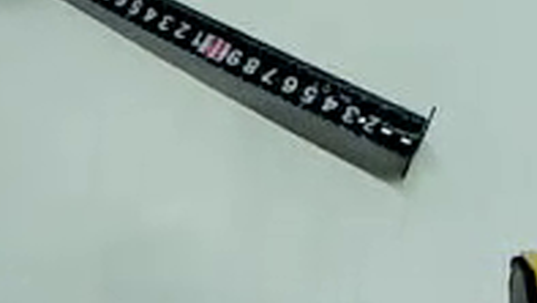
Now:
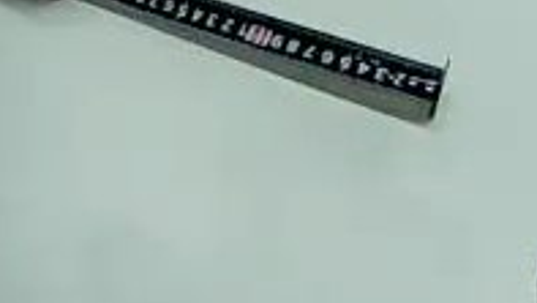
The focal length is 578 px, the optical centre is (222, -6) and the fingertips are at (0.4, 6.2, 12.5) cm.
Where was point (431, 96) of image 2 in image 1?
[407, 151]
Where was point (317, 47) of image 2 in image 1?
[278, 71]
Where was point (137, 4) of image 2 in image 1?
out of view
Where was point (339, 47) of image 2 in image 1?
[304, 74]
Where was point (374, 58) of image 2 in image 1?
[345, 94]
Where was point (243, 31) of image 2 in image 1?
[198, 41]
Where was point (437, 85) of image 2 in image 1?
[415, 138]
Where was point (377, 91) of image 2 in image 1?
[344, 136]
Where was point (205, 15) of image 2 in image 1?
[159, 15]
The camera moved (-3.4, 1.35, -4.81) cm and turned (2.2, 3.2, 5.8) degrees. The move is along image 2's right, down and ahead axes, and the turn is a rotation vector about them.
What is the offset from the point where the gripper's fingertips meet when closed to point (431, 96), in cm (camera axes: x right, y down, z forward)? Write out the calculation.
In image 1: (407, 151)
Lens distortion: large, but it has little effect on this depth
With the camera's turn undone = (407, 151) rotated by (-2.2, -3.2, -5.8) degrees = (390, 154)
Shift in y = 154 - 96 = 58 px
Pixels from centre = 154 - (-6) = 160 px
Depth = (focal length * move down - pixels from centre * move ahead) / shift = (578 * 1.35 - 160 * (-4.81)) / 58 = (780.3 - (-769.6)) / 58 = 1549.9 / 58 = 26.7 cm
Right of the camera ≈ 10.2 cm
Down from the camera ≈ 5.0 cm
Offset = (right, down, depth) - fingertips = (10.2, 5.0, 26.7) - (0.4, 6.2, 12.5) = (9.8, -1.2, 14.2) cm
If I closed now, would that point be between the fingertips? no
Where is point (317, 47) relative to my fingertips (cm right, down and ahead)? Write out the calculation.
In image 1: (278, 71)
Lens distortion: small
With the camera's turn undone = (278, 71) rotated by (-2.2, -3.2, -5.8) degrees = (254, 89)
Shift in x = 254 - 317 = -63 px
Pixels from centre = 254 - 222 = 32 px
Depth = (focal length * move right - pixels from centre * move ahead) / shift = (578 * (-3.4) - 32 * (-4.81)) / (-63) = (-1965.2 - (-153.92)) / (-63) = -1811.28 / (-63) = 28.8 cm
Right of the camera = (x - centre x) * depth / focal length = (317 - 222) * 28.8 / 578 = 4.7 cm
Down from the camera = (y - centre y) * depth / focal length = (47 - (-6)) * 28.8 / 578 = 2.6 cm
Offset = (right, down, depth) - fingertips = (4.7, 2.6, 28.8) - (0.4, 6.2, 12.5) = (4.3, -3.6, 16.3) cm
If I closed now, would that point be between the fingertips? no
